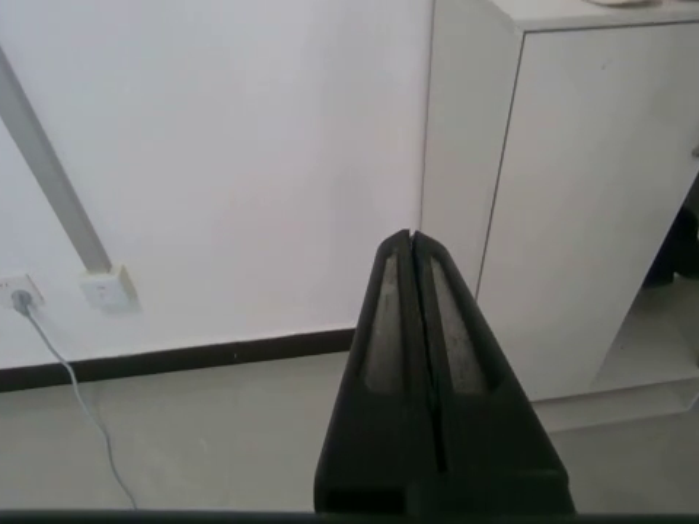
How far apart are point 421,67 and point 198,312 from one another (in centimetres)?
57.1

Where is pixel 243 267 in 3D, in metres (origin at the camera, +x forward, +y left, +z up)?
(0.843, 0.183, -0.008)

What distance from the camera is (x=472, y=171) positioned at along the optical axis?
0.534 metres

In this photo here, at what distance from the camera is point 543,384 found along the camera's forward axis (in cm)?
76.7

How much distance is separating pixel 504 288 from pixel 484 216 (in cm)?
11.8

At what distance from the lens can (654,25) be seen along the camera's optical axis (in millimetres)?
401

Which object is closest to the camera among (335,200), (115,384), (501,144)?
(501,144)

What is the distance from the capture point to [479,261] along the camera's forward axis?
55.1cm

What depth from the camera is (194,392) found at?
0.951m

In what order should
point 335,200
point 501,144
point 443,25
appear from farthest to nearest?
point 335,200
point 443,25
point 501,144

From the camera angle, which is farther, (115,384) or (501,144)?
(115,384)

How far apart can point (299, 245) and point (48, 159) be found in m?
0.376

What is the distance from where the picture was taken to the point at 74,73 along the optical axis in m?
0.621

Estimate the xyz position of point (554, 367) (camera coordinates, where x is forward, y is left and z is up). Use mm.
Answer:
(736, -321, -165)

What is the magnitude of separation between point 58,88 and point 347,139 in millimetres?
380

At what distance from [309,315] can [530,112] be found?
1.998 ft

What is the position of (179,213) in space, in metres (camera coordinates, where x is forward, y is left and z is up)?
(0.761, 0.264, 0.076)

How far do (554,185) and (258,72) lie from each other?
40.8cm

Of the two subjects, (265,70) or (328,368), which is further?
(328,368)

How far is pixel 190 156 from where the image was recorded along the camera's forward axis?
2.319 feet

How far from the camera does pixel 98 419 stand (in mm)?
919

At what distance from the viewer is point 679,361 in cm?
83.9

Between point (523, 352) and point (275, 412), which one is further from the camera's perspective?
point (275, 412)
